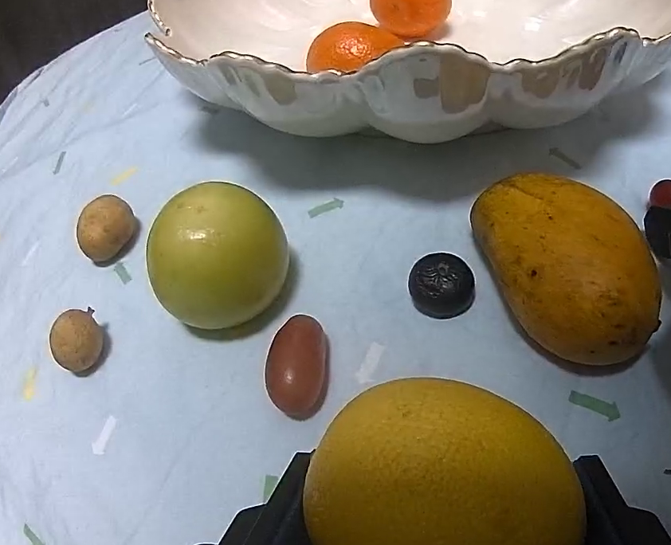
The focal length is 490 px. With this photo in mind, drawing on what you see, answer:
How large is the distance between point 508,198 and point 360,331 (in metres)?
0.063

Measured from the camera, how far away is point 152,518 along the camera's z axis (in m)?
0.127

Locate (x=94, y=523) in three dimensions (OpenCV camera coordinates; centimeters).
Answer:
(-8.2, 7.4, 12.8)

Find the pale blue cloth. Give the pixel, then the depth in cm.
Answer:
[150, 460], 13.9 cm

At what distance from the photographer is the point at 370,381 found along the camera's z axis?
14.2cm

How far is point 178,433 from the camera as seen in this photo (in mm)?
143

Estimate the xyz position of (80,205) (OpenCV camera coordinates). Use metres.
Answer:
(-0.133, -0.038, 0.227)

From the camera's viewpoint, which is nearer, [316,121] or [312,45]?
[316,121]

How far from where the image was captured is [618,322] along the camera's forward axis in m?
0.110

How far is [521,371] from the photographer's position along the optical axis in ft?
0.439

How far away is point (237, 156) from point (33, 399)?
5.40 inches

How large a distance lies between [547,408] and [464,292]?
0.145ft

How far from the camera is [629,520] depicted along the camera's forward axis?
0.227 ft

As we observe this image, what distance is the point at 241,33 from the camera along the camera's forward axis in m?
0.263

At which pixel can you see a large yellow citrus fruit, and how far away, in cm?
[445, 503], 7.3 cm

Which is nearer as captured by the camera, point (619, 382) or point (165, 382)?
point (619, 382)

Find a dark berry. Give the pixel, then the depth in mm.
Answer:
(442, 284), 149 mm

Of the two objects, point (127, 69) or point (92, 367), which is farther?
point (127, 69)

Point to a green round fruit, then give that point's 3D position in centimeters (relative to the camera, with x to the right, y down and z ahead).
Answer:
[217, 252], at (-3.5, -0.6, 14.1)

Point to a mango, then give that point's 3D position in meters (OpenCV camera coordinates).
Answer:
(568, 268), at (0.060, -0.002, 0.117)

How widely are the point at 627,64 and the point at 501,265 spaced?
8.9cm

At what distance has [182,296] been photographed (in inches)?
5.67
